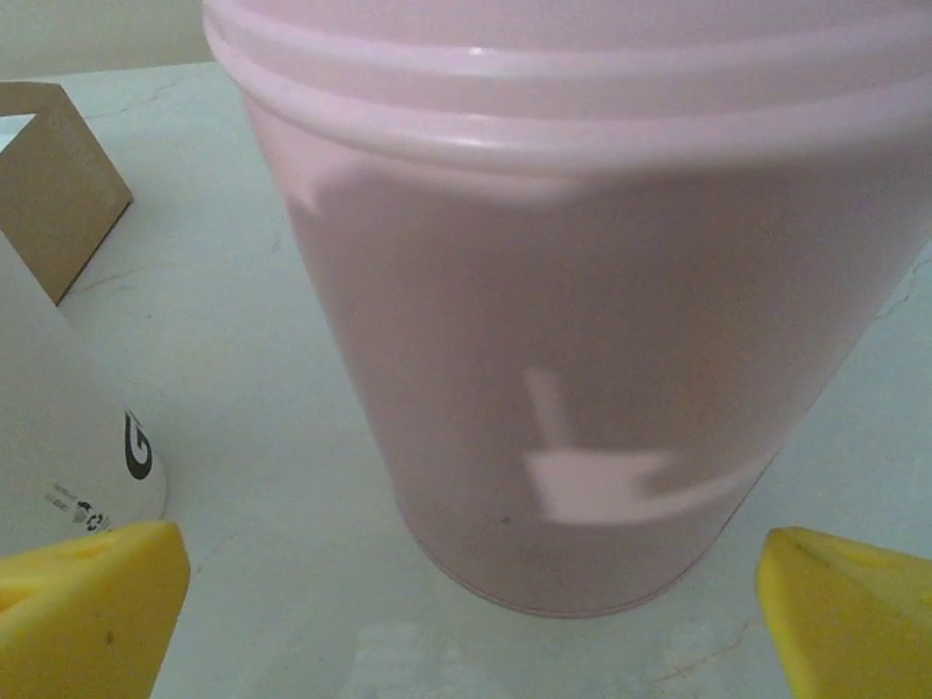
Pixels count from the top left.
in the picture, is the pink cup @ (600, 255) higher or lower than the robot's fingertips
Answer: Higher.
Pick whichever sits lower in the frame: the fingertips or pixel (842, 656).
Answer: Pixel (842, 656).
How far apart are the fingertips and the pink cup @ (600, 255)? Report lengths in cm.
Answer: Roughly 5.9 cm.
